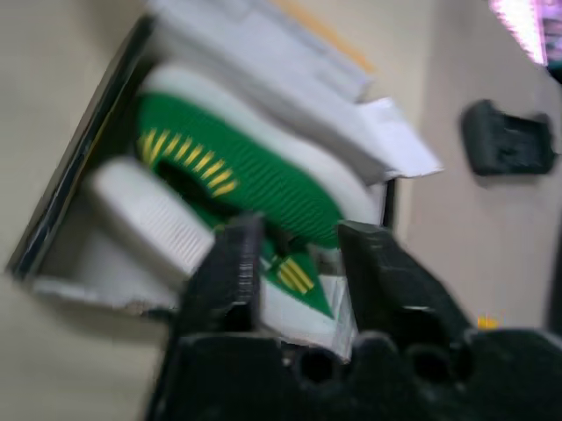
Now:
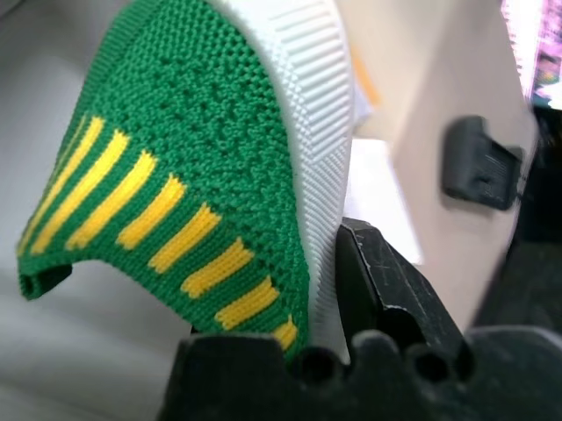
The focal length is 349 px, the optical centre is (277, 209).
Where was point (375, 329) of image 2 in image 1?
on the gripper
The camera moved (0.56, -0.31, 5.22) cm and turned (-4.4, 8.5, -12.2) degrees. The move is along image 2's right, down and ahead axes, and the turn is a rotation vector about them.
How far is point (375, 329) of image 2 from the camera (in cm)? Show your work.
Same point in image 1: it moves with the camera, so can't triangulate
Estimated depth ≈ 6.5 cm
